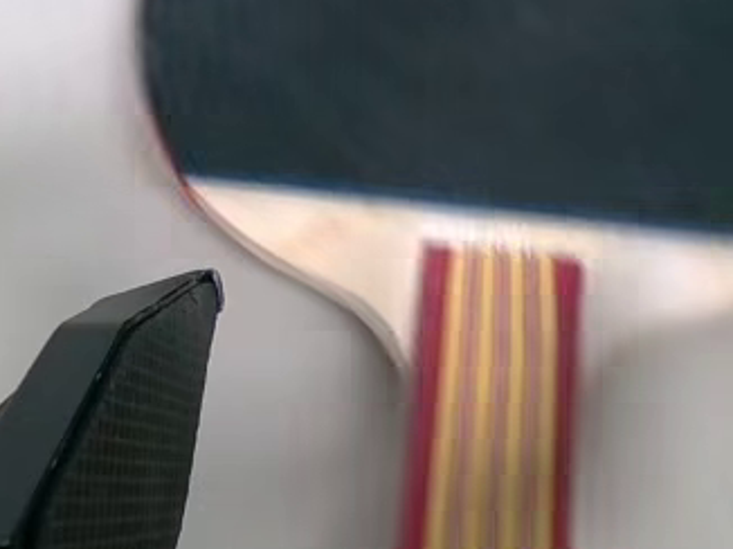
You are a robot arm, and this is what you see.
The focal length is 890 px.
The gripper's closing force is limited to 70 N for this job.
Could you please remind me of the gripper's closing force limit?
The closing force limit is 70 N.
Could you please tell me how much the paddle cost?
Sorry, the photo can't show that.
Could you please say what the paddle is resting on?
A pale grey surface.
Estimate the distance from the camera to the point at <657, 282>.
That's 148 millimeters.
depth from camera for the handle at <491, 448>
135 millimeters.
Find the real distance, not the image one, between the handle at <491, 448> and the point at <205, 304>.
Somewhere around 54 millimeters.
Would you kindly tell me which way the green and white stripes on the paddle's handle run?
The handle's stripes are actually red and yellow, and they run lengthwise.
